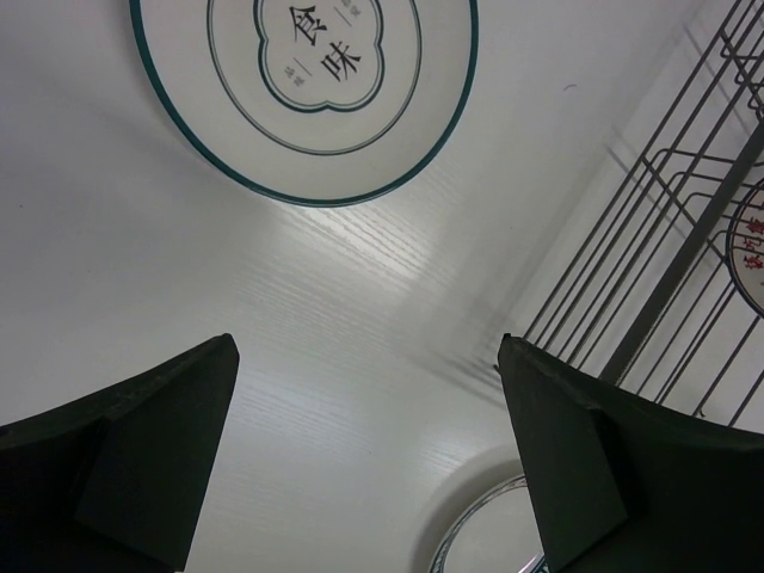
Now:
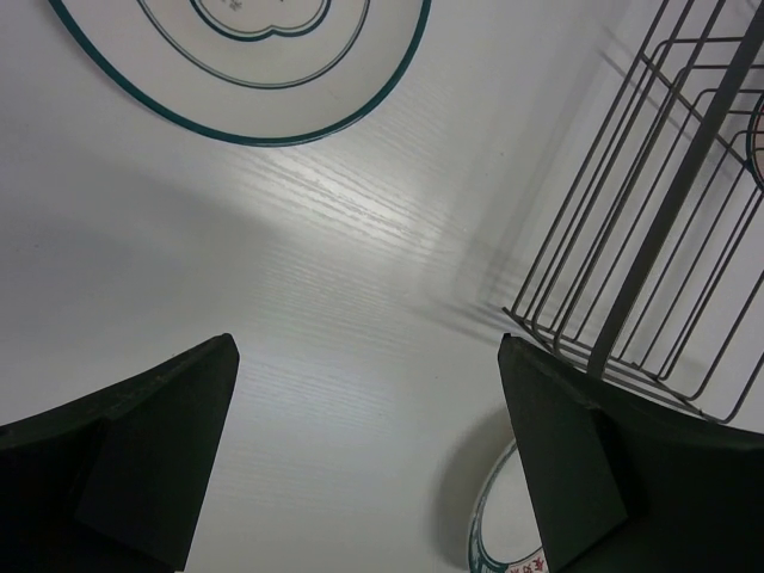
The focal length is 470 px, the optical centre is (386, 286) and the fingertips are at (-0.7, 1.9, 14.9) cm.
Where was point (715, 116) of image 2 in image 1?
[709, 220]
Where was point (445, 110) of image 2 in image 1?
[467, 186]
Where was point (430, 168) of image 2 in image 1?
[445, 234]
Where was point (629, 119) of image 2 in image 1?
[631, 210]
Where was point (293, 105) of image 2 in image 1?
[334, 171]
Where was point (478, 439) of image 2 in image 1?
[454, 491]
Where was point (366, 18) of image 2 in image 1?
[408, 104]
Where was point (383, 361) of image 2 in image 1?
[378, 403]
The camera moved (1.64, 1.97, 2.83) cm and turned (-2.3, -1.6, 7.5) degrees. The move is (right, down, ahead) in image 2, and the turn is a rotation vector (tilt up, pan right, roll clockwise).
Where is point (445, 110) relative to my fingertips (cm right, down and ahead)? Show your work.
In image 1: (467, 186)
Lens distortion: small
Without the rotation = (467, 186) rotated by (2.3, 1.6, -7.5) degrees = (466, 155)
Disparity in y = 155 - 110 = 45 px
Pixels from centre = 155 - 286 = -131 px
Depth = (focal length · move down - pixels from centre · move ahead) / disparity = (470 · 1.97 - (-131) · 2.83) / 45 = (925.9 - (-370.73)) / 45 = 1296.63 / 45 = 28.8 cm
Right of the camera = (x - centre x) · depth / focal length = (445 - 386) · 28.8 / 470 = 3.6 cm
Down from the camera = (y - centre y) · depth / focal length = (110 - 286) · 28.8 / 470 = -10.8 cm
From the fingertips = (right, down, depth) - fingertips = (3.6, -10.8, 28.8) - (-0.7, 1.9, 14.9) = (4.3, -12.7, 13.9) cm
Would closing now pinch that exact spot? no
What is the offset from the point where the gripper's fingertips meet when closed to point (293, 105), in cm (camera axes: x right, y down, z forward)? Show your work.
In image 1: (334, 171)
Lens distortion: small
Without the rotation = (334, 171) rotated by (2.3, 1.6, -7.5) degrees = (331, 158)
Disparity in y = 158 - 105 = 53 px
Pixels from centre = 158 - 286 = -128 px
Depth = (focal length · move down - pixels from centre · move ahead) / disparity = (470 · 1.97 - (-128) · 2.83) / 53 = (925.9 - (-362.24)) / 53 = 1288.14 / 53 = 24.3 cm
Right of the camera = (x - centre x) · depth / focal length = (293 - 386) · 24.3 / 470 = -4.8 cm
Down from the camera = (y - centre y) · depth / focal length = (105 - 286) · 24.3 / 470 = -9.4 cm
From the fingertips = (right, down, depth) - fingertips = (-4.8, -9.4, 24.3) - (-0.7, 1.9, 14.9) = (-4.1, -11.3, 9.4) cm
Would closing now pinch that exact spot? no
